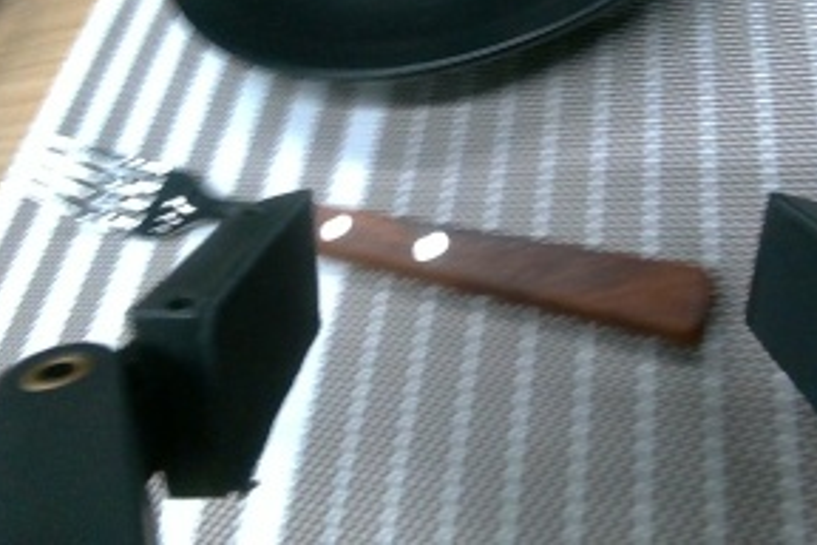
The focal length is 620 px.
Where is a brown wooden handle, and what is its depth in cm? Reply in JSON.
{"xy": [642, 296], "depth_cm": 12.6}
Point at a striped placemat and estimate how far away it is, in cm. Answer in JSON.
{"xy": [812, 75], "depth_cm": 14.5}
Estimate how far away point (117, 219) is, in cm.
19.4
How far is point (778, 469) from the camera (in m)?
0.112
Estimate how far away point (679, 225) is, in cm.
13.8
